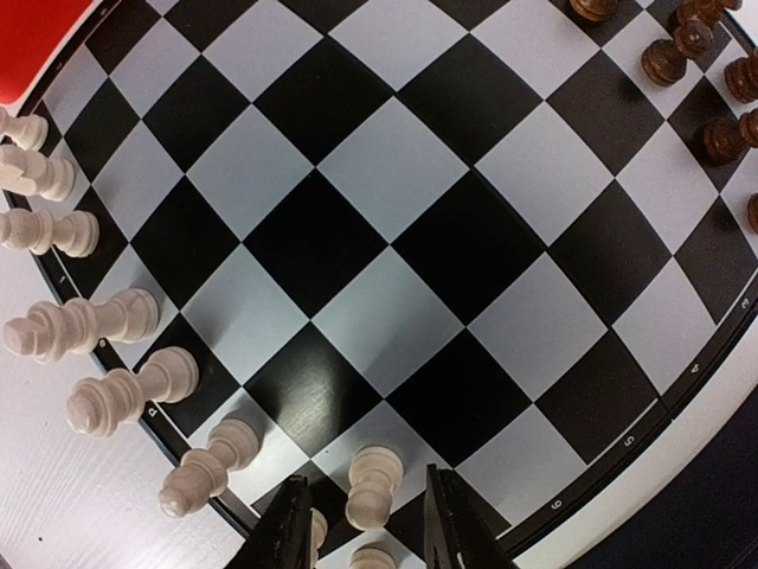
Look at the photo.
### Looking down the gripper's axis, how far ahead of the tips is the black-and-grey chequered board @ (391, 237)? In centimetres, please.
4.7 cm

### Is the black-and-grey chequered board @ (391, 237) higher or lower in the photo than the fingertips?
higher

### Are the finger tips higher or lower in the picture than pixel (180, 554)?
higher

